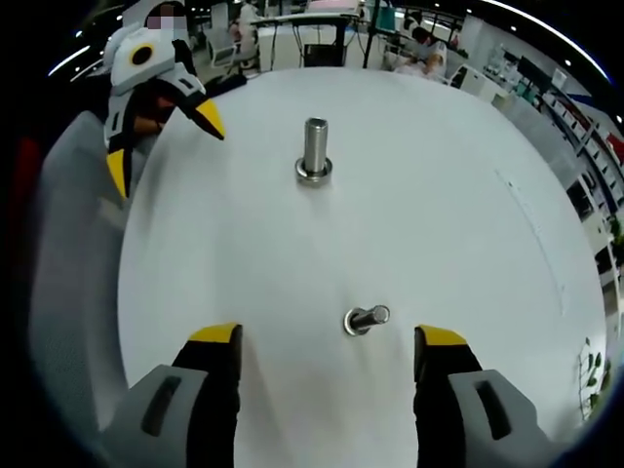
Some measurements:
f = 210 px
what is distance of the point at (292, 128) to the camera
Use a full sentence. Judging by eye, the point at (292, 128) is 25.3 centimetres from the camera.
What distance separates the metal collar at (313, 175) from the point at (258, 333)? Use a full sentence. The direct distance between the metal collar at (313, 175) and the point at (258, 333) works out to 14.7 centimetres.
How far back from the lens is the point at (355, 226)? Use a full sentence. Along the camera's viewing axis, the point at (355, 226) is 18.4 centimetres out.
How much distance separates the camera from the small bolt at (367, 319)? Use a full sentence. From where the picture was taken, the small bolt at (367, 319) is about 10.6 centimetres away.
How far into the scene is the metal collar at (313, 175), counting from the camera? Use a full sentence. In camera coordinates, the metal collar at (313, 175) has a depth of 19.1 centimetres.
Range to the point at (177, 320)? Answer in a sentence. The distance from the camera to the point at (177, 320) comes out to 13.4 centimetres.
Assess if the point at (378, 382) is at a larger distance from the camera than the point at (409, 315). No
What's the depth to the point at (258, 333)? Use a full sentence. The camera sees the point at (258, 333) at a depth of 13.6 centimetres.
